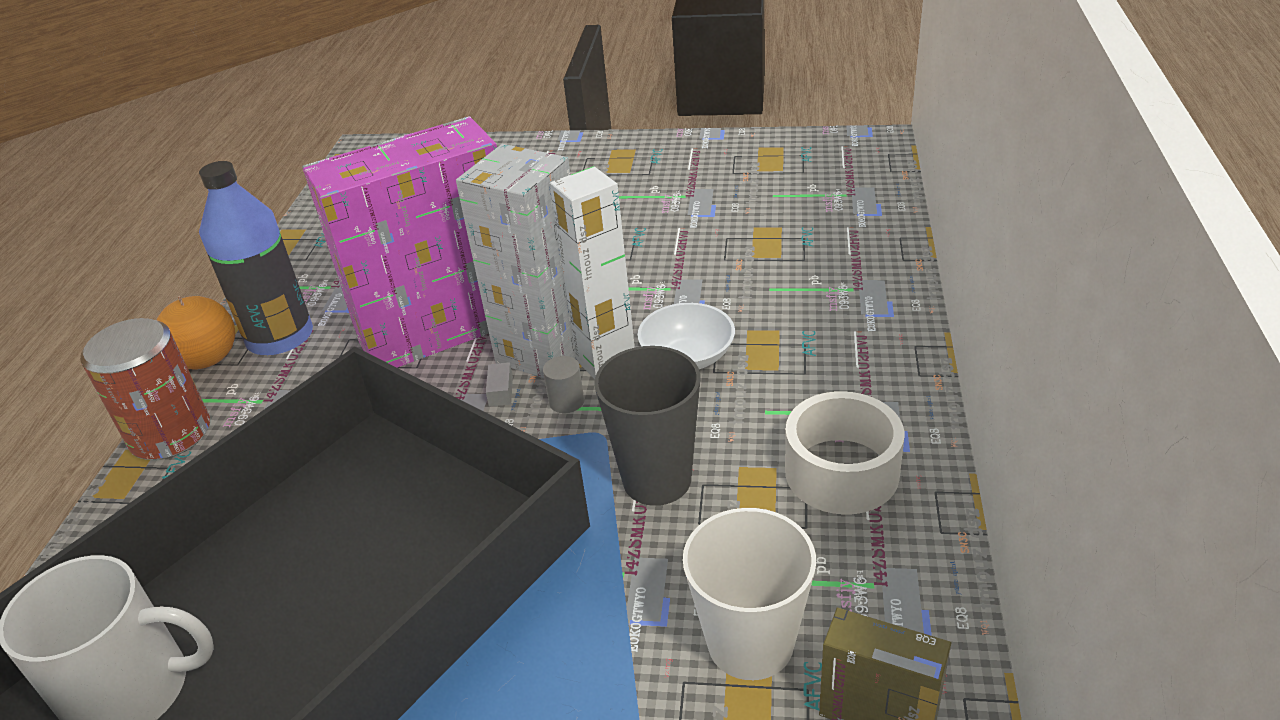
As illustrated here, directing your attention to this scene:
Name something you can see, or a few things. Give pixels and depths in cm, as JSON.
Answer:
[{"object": "bottle", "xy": [252, 265], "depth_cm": 96.8}, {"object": "bowl", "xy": [689, 331], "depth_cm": 99.7}]

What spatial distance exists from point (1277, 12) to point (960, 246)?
309.5cm

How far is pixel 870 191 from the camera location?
1185 millimetres

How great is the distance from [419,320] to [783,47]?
8.763ft

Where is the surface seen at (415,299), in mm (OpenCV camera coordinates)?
(-212, -57, 968)

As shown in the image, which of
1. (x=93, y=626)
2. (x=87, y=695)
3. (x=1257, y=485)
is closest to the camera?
(x=1257, y=485)

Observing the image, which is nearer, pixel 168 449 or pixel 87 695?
pixel 87 695

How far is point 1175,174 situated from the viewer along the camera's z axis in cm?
41.5

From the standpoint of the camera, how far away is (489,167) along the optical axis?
87.7cm

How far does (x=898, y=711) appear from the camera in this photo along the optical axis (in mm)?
638

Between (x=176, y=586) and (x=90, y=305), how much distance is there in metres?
1.987

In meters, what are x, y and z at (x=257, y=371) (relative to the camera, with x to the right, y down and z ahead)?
(-0.377, 0.011, 1.014)

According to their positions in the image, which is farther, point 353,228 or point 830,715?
point 353,228

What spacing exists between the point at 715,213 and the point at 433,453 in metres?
0.458

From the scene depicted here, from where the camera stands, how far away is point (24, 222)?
2856 mm

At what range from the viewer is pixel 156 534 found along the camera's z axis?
2.622ft

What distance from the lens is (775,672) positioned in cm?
70.3

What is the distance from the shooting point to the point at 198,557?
32.49 inches
